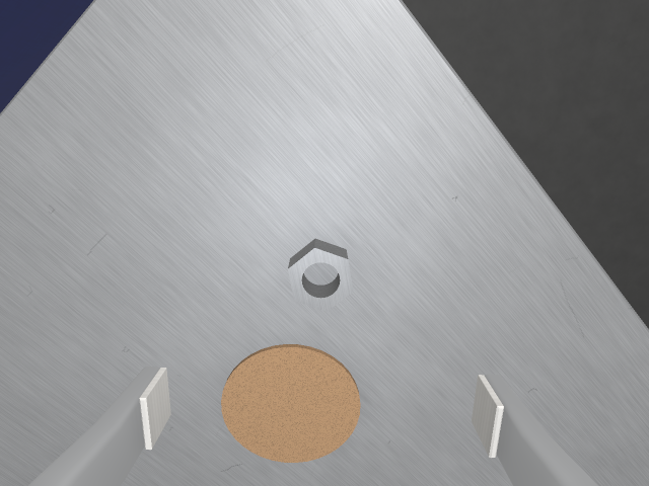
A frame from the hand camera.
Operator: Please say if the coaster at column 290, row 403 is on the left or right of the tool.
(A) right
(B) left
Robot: B
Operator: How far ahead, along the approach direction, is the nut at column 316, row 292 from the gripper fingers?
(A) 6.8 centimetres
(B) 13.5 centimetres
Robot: B
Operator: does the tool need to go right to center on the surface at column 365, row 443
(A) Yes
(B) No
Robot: A
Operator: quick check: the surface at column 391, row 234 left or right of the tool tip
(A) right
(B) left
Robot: A
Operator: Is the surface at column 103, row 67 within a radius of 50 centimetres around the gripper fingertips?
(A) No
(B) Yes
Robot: B
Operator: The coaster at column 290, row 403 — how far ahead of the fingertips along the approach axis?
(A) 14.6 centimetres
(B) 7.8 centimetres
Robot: A
